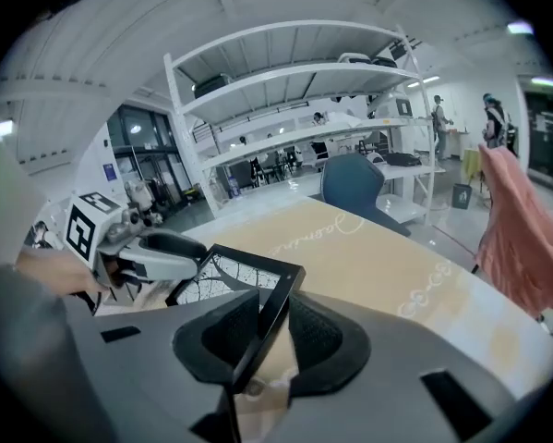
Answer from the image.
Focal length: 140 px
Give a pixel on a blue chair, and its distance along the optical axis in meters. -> (355, 186), 0.8 m
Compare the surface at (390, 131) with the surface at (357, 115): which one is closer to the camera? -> the surface at (390, 131)
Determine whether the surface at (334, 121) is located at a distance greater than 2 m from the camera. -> no
